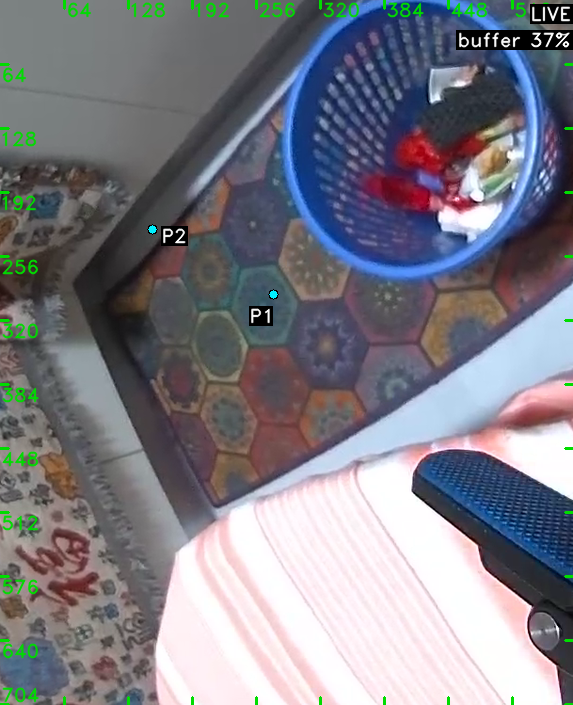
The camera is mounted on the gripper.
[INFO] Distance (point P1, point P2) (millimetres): 287
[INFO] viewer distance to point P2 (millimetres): 1027
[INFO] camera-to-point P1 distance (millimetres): 905
